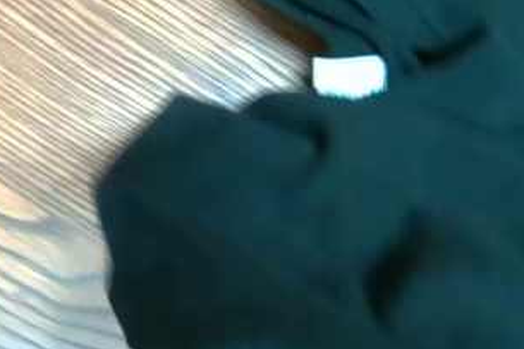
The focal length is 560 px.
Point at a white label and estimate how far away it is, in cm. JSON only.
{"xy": [347, 78], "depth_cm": 23.7}
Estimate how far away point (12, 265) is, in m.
0.241
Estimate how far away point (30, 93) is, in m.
0.244
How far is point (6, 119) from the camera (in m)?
0.244
